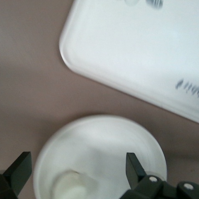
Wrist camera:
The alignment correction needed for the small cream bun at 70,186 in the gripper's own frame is 2 centimeters left and 7 centimeters down.
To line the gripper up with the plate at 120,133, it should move 6 centimeters right and 1 centimeter up.
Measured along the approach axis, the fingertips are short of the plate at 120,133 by 8 centimeters.
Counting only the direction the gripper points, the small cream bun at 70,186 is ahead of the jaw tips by 7 centimeters.
